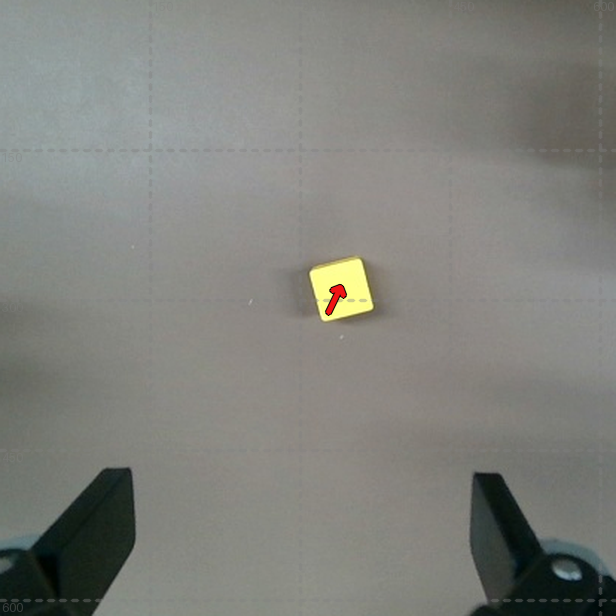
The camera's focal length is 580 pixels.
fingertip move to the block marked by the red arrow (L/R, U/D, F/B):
right: 9 mm, up: 7 mm and forward: 375 mm
